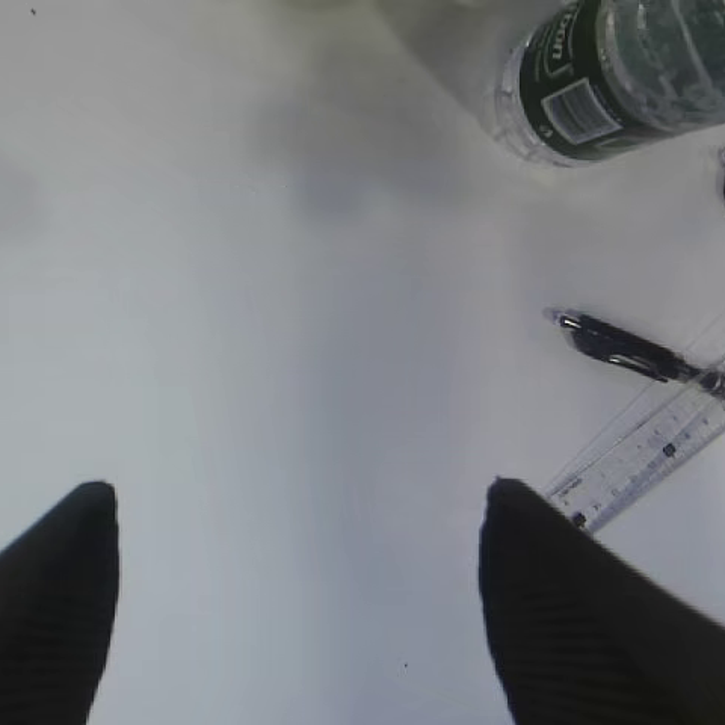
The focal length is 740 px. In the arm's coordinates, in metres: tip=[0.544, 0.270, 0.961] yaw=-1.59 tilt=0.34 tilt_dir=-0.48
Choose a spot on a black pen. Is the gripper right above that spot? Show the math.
Black pen: at (600, 340)
Where the gripper would land: (221, 385)
Offset right in the image ≈ 0.165 m
Offset up in the image ≈ 0.019 m
Image right, in the arm's axes = (cos(yaw), sin(yaw)) = (cos(-1.59), sin(-1.59)) = (-0.019, -1.000)
Image up, in the arm's axes = (-sin(yaw), cos(yaw)) = (1.000, -0.019)
Move = offset right * image right + offset up * image up = 0.165 * (-0.019, -1.000) + 0.019 * (1.000, -0.019) = (0.016, -0.165) m
Goal = tip + move = (0.544, 0.270) + (0.016, -0.165) = (0.560, 0.105) m
Length of the move = sqrt(0.016^2 + (-0.165)^2) = 0.166 m
Lined up (within 0.02 m)? 0.166 >= 0.02, so no
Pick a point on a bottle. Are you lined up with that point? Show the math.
Bottle: at (613, 76)
Where the gripper would land: (221, 385)
Offset right in the image ≈ 0.117 m
Offset up in the image ≈ 0.108 m
Image right, in the arm's axes = (cos(yaw), sin(yaw)) = (cos(-1.59), sin(-1.59)) = (-0.019, -1.000)
Image up, in the arm's axes = (-sin(yaw), cos(yaw)) = (1.000, -0.019)
Move = offset right * image right + offset up * image up = 0.117 * (-0.019, -1.000) + 0.108 * (1.000, -0.019) = (0.106, -0.119) m
Goal = tip + move = (0.544, 0.270) + (0.106, -0.119) = (0.650, 0.151) m
Length of the move = sqrt(0.106^2 + (-0.119)^2) = 0.159 m
Lined up (within 0.02 m)? 0.159 >= 0.02, so no
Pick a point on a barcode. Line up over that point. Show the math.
Barcode: at (577, 114)
Where the gripper would land: (221, 385)
Offset right in the image ≈ 0.120 m
Offset up in the image ≈ 0.102 m
Image right, in the arm's axes = (cos(yaw), sin(yaw)) = (cos(-1.59), sin(-1.59)) = (-0.019, -1.000)
Image up, in the arm's axes = (-sin(yaw), cos(yaw)) = (1.000, -0.019)
Move = offset right * image right + offset up * image up = 0.120 * (-0.019, -1.000) + 0.102 * (1.000, -0.019) = (0.100, -0.122) m
Goal = tip + move = (0.544, 0.270) + (0.100, -0.122) = (0.644, 0.148) m
Length of the move = sqrt(0.100^2 + (-0.122)^2) = 0.158 m
Already lined up (within 0.02 m)? 0.158 >= 0.02, so no
